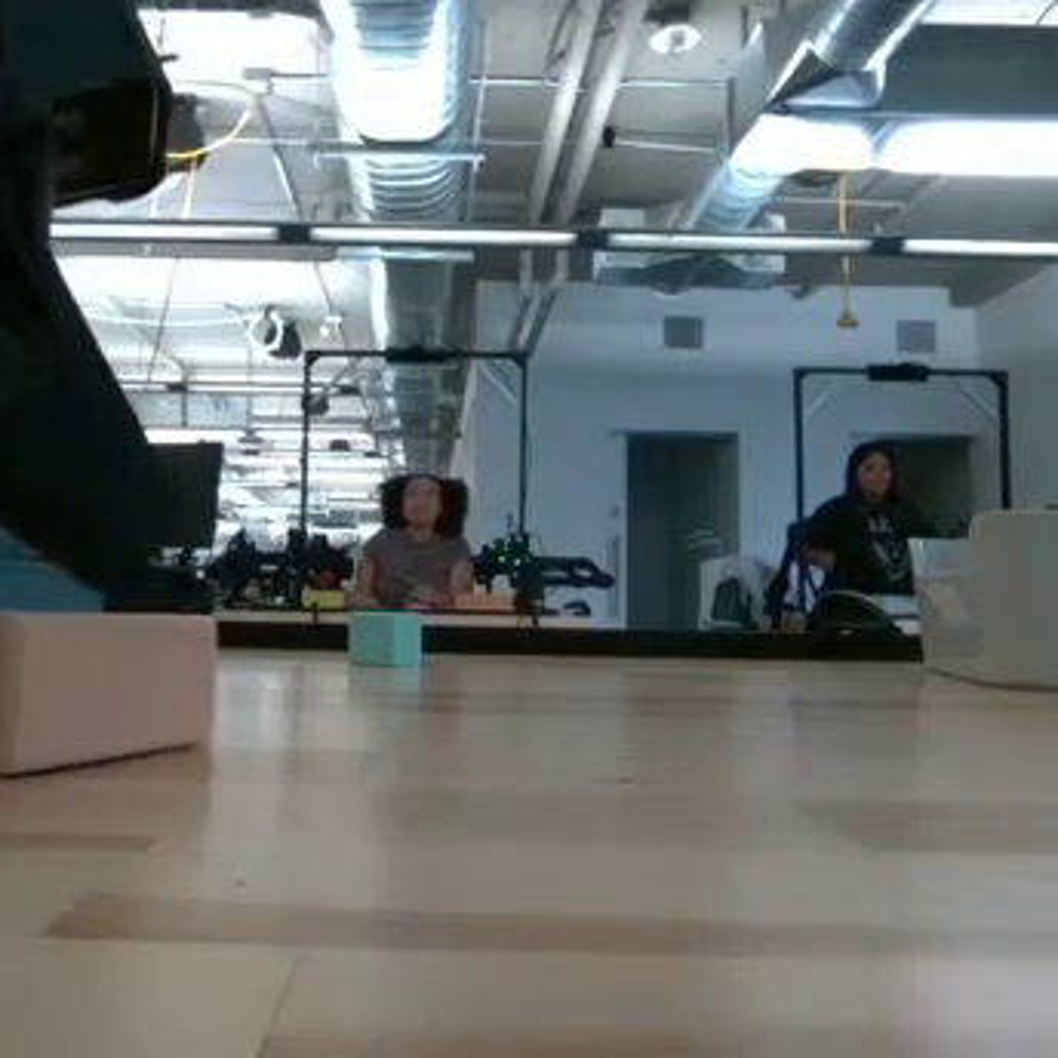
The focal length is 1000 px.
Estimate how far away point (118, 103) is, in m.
0.235
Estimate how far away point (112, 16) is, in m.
0.226
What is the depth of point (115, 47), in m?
0.224
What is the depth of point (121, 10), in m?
0.228
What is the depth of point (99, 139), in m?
0.245
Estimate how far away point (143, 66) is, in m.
0.225
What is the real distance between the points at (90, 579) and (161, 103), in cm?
11.6
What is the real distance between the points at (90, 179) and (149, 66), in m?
0.043
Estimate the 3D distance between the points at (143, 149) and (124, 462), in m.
0.111
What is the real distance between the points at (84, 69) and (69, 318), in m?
0.075
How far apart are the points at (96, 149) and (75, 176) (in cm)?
1.1
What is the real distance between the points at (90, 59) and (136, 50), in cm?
1.1
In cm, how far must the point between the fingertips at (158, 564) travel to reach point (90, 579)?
3.3
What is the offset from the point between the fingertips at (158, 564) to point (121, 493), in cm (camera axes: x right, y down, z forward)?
0.2, -1.5, -3.4
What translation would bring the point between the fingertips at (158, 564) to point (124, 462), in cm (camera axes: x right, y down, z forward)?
0.3, -2.0, -3.4
